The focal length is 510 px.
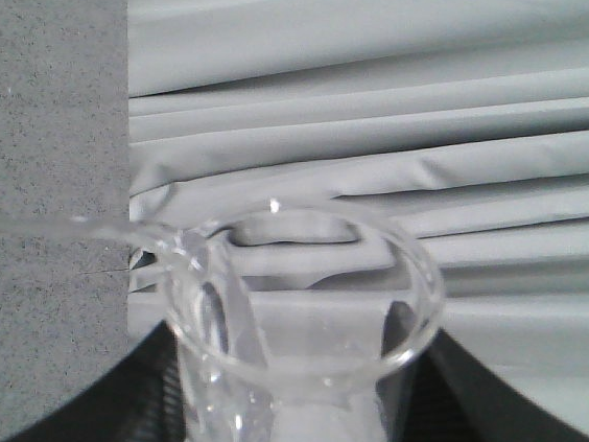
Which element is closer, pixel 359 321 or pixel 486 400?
pixel 486 400

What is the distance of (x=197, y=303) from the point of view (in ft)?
0.34

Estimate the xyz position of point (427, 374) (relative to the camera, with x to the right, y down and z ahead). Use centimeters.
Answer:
(2.3, 2.7, 9.0)

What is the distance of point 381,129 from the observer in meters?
0.54

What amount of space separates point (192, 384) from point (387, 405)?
0.04 m

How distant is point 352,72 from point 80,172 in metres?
0.32

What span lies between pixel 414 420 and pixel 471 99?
0.49 meters

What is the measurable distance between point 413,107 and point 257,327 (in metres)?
0.47

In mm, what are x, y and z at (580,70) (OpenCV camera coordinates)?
(295, -155, 523)

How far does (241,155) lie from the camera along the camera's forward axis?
0.58m

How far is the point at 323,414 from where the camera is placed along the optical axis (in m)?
0.09

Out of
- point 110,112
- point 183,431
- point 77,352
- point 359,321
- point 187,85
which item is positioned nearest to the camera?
point 183,431

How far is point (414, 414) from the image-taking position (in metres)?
0.10

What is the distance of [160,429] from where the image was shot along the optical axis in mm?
86

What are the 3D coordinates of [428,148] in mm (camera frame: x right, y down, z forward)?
(144, -77, 544)

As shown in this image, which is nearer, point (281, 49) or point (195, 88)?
point (281, 49)

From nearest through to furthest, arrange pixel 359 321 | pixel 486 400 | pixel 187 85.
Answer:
pixel 486 400
pixel 359 321
pixel 187 85

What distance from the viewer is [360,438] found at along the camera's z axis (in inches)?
3.32

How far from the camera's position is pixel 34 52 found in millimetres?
450

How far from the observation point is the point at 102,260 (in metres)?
0.55

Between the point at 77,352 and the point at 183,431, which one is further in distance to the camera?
the point at 77,352

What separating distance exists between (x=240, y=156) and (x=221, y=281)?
473 millimetres

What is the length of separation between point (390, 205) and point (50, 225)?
337 millimetres
